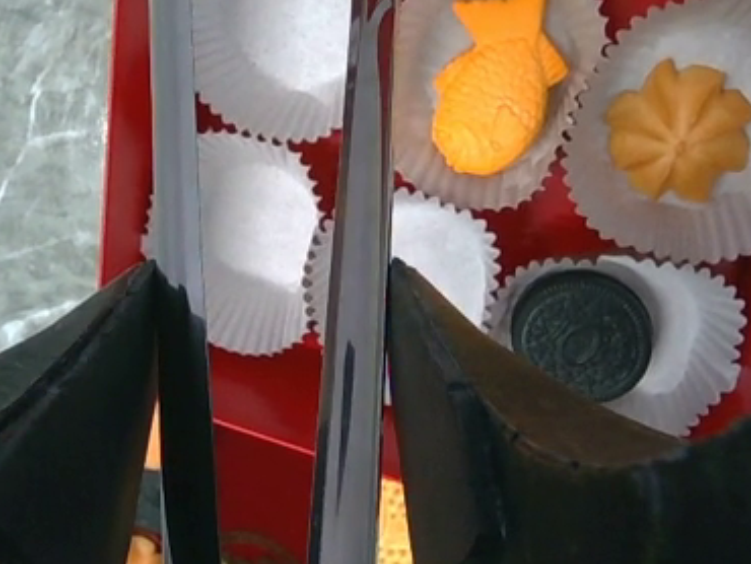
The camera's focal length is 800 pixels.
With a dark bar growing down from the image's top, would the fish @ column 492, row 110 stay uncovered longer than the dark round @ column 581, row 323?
no
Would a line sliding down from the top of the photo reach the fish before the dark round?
yes
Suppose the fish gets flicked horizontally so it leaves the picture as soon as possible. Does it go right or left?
right
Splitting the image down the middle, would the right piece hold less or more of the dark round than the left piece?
more
